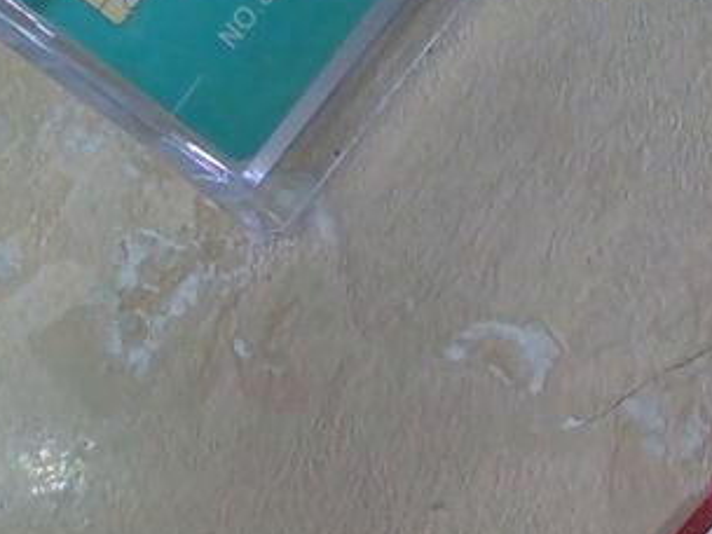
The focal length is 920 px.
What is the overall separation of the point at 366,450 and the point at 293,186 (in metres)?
0.041

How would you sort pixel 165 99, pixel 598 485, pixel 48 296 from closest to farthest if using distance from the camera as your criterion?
pixel 598 485
pixel 165 99
pixel 48 296

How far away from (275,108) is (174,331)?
3.7 centimetres

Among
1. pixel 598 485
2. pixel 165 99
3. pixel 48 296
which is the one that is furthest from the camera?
pixel 48 296

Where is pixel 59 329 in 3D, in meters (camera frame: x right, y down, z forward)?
(-0.046, 0.010, 0.152)

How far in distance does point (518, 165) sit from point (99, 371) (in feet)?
0.235

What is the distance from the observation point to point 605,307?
115mm

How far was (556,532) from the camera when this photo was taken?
0.109 m

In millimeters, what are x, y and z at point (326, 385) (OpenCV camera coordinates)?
(-4, 17, 129)

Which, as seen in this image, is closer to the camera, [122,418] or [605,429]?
[605,429]

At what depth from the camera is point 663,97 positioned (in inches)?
4.71

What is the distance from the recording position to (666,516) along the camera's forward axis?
0.342ft

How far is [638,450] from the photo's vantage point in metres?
0.108

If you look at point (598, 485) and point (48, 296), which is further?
point (48, 296)

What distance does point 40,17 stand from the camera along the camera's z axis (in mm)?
125

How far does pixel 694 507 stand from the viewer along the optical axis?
0.103 m

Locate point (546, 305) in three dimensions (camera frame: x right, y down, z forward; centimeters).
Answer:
(2.5, 0.5, 11.8)

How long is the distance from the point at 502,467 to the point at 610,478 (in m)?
0.014

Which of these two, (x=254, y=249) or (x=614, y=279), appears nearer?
(x=614, y=279)

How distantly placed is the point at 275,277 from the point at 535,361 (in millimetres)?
42

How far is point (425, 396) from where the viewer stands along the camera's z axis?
12.2 centimetres

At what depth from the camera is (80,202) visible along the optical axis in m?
0.157

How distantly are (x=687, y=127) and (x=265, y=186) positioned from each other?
61mm
